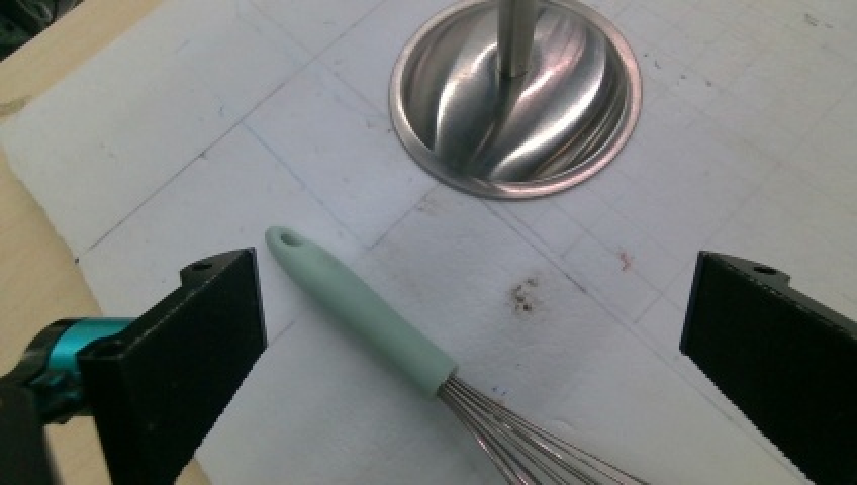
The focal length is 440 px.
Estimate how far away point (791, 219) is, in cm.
22.3
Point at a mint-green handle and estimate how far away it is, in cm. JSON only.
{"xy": [358, 308], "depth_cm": 21.9}
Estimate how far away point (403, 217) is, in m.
0.247
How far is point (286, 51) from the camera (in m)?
0.293
